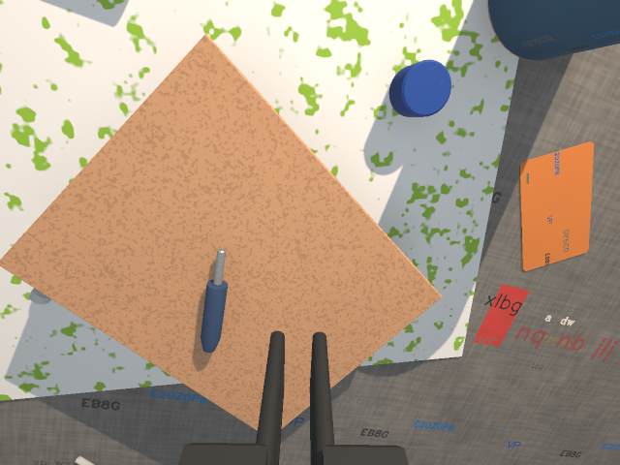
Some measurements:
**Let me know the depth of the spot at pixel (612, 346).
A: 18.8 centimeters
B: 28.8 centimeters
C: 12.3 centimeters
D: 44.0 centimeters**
B

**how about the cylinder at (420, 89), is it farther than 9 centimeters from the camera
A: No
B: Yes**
B

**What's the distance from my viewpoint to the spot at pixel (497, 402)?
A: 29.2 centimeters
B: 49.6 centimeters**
A

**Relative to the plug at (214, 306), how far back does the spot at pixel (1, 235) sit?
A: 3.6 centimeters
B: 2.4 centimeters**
A

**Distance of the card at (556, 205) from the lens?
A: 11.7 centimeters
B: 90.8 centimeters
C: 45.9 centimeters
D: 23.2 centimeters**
D

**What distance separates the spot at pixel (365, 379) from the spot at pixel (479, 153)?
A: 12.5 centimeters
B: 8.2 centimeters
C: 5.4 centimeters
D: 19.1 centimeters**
D

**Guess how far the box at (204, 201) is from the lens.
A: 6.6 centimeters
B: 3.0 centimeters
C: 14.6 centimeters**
C

